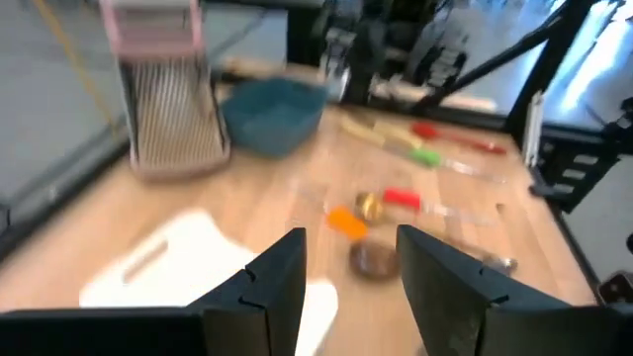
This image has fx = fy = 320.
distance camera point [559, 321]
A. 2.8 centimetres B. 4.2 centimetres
B

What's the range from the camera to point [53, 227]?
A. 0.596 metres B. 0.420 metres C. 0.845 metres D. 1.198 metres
B

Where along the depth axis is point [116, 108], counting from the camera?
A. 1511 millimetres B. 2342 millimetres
B

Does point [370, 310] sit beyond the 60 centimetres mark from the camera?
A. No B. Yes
A

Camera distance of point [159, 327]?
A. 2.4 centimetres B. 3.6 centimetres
B

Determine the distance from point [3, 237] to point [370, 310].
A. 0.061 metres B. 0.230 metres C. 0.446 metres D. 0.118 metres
C

